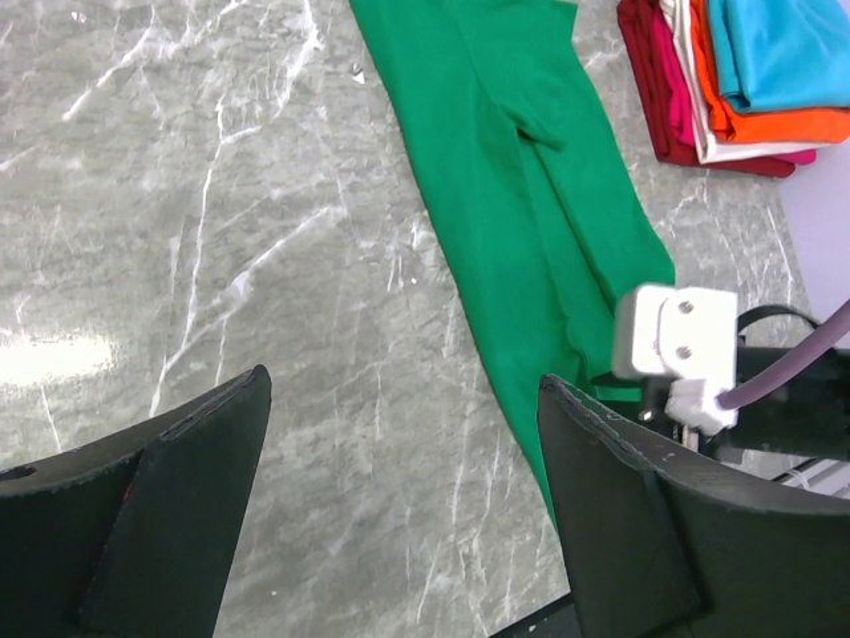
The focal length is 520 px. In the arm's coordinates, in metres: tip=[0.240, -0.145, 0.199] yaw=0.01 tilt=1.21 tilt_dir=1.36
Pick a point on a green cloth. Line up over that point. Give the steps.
Green cloth: pixel (547, 235)
Spot straight below the gripper: (253, 423)
Offset right in the image ≈ 0.233 m
Offset up in the image ≈ 0.172 m
Image right, in the arm's axes = (cos(yaw), sin(yaw)) = (cos(0.01), sin(0.01)) = (1.000, 0.010)
Image up, in the arm's axes = (-sin(yaw), cos(yaw)) = (-0.010, 1.000)
Move = offset right × image right + offset up × image up = 0.233 × (1.000, 0.010) + 0.172 × (-0.010, 1.000) = (0.231, 0.174) m
Target = tip + move = (0.240, -0.145) + (0.231, 0.174) = (0.471, 0.029) m
Length of the move = √(0.231² + 0.174²) = 0.289 m
Lined up before moving (within 0.02 m)? 0.289 ≥ 0.02, so no
